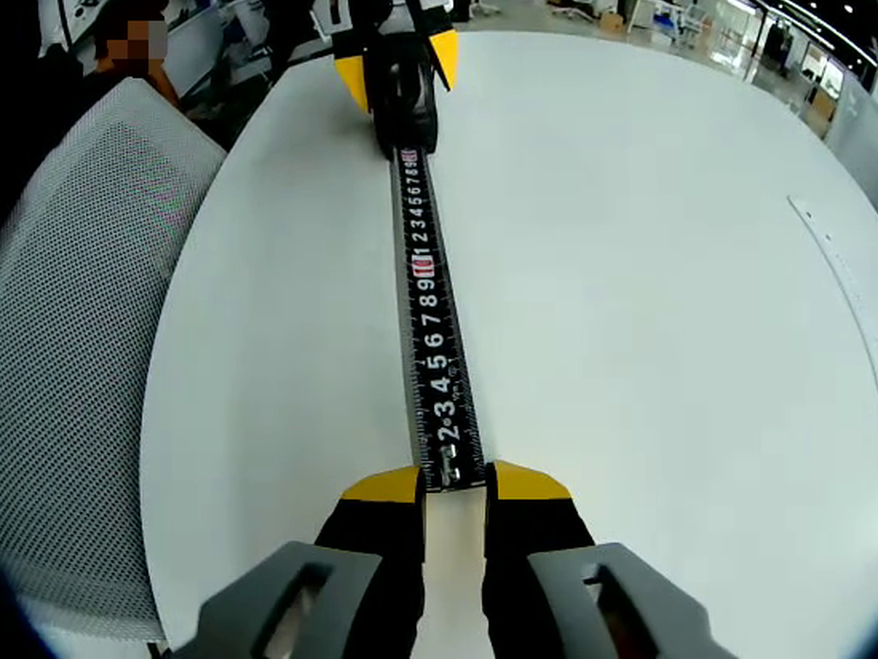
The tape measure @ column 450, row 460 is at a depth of 0.11 m.
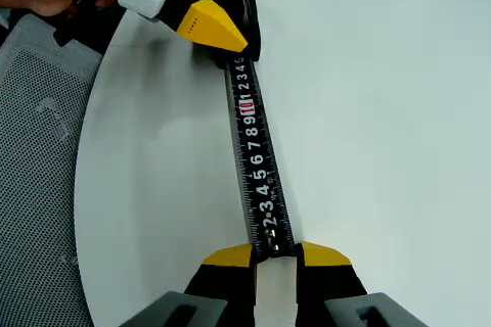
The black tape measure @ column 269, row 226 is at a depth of 0.11 m.
